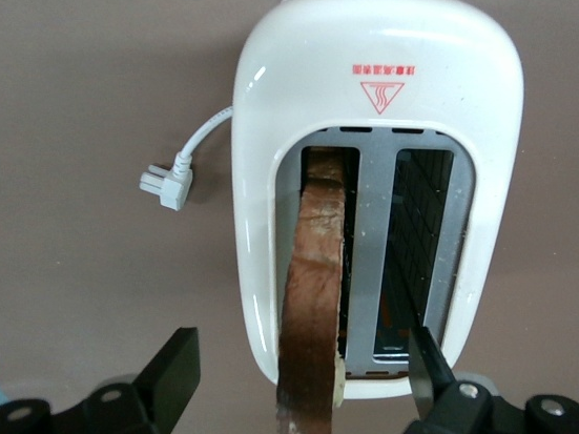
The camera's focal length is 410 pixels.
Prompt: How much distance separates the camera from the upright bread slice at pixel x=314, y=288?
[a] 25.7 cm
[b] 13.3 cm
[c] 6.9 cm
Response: b

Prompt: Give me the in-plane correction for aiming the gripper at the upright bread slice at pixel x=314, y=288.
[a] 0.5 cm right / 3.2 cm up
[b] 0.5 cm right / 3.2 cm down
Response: a

